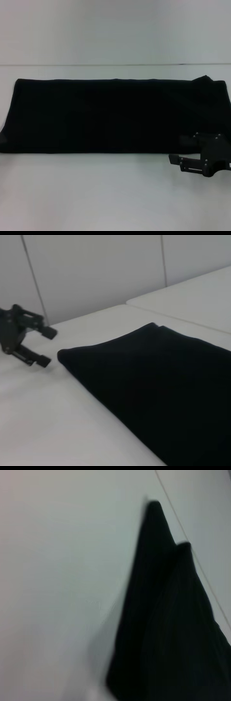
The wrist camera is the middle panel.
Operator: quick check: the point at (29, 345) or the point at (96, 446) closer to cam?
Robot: Closer: the point at (96, 446)
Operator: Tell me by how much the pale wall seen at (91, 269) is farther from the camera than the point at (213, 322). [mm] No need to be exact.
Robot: My estimate is 247 millimeters.
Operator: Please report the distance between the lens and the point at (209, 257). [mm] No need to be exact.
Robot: The camera is 1001 millimeters from the point at (209, 257).
